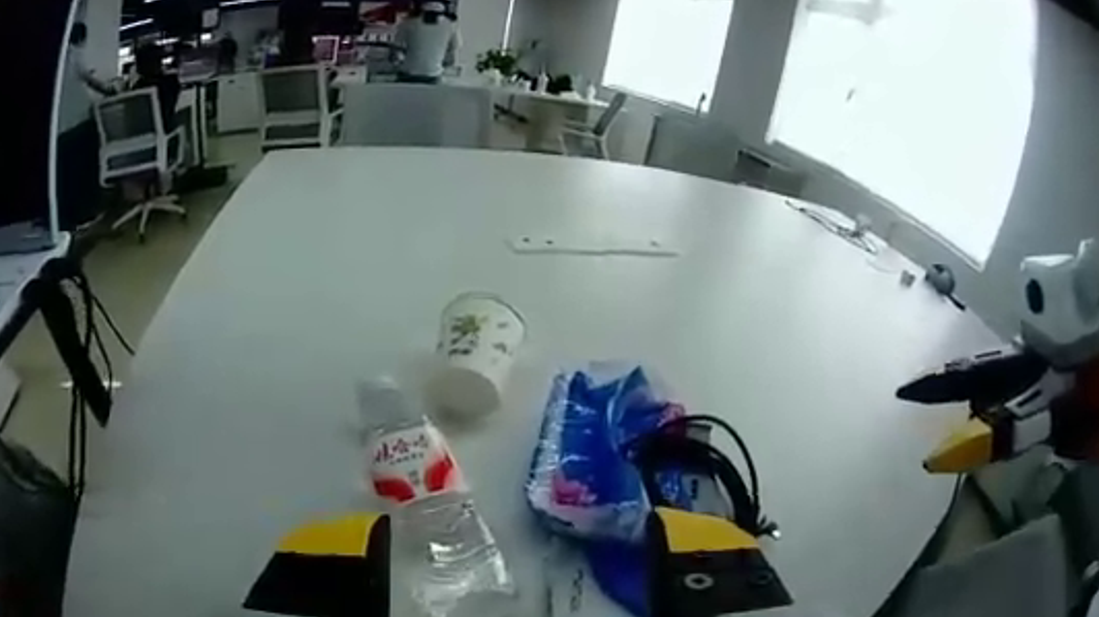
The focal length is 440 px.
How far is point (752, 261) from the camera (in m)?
0.749
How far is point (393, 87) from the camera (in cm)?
102.2
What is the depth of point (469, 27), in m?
4.664
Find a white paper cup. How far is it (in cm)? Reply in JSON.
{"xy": [480, 339], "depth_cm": 31.9}
